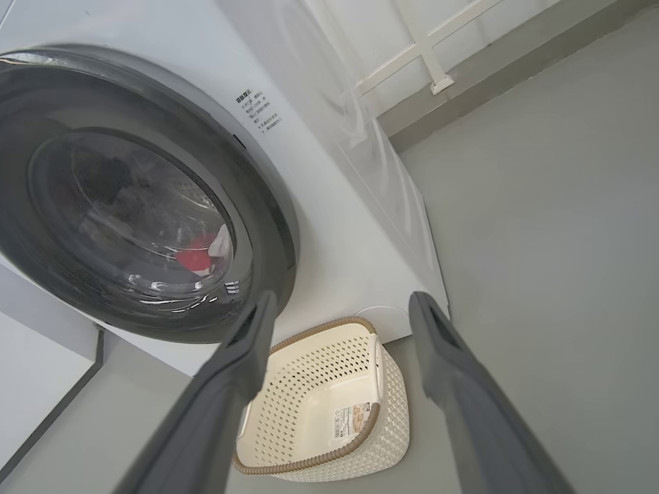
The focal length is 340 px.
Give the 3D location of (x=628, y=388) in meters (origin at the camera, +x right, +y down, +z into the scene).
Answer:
(0.357, 0.169, 0.387)

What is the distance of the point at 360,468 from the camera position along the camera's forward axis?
0.450 m

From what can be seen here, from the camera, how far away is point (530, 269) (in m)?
0.578

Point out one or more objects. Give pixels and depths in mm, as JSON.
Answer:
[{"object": "basket", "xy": [331, 453], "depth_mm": 412}]

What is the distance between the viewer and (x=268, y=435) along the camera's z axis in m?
0.596

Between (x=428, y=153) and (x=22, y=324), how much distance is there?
1.821m

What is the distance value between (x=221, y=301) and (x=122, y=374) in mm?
1181

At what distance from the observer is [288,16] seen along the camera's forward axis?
481 millimetres

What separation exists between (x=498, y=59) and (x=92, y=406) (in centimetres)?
200.2

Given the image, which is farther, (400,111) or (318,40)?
(400,111)

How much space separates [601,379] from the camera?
41.0cm

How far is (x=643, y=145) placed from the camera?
1.965 ft

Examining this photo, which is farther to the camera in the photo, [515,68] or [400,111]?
[400,111]

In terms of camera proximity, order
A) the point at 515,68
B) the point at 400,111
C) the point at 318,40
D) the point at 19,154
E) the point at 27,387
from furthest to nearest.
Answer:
the point at 27,387 → the point at 400,111 → the point at 515,68 → the point at 318,40 → the point at 19,154

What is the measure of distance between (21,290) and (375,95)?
73.01 inches

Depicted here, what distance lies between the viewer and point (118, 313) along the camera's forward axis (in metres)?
0.578

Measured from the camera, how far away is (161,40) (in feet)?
1.077

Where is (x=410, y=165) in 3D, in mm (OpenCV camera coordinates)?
(255, -256, 1059)
